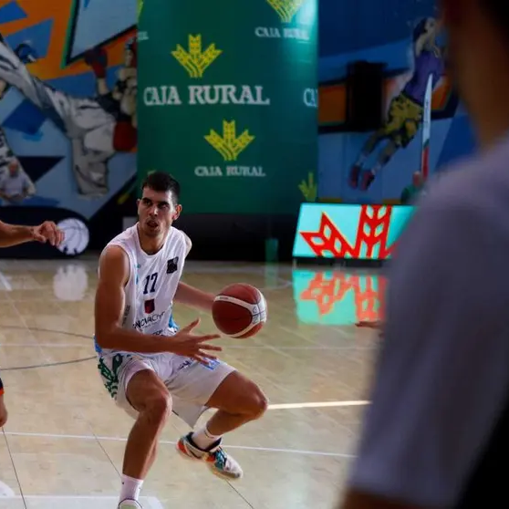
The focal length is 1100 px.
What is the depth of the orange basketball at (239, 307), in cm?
512.9
